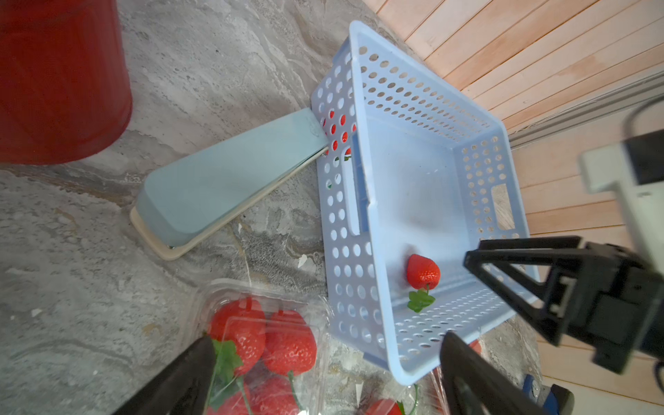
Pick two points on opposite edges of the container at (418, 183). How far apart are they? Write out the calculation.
Physical size ≈ 24.6 cm
Edge pixels: (410, 57), (437, 365)
Apparent size = sqrt((437 - 410)^2 + (365 - 57)^2) = 309 px
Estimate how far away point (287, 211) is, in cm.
21.1
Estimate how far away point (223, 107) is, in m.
0.194
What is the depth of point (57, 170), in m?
0.132
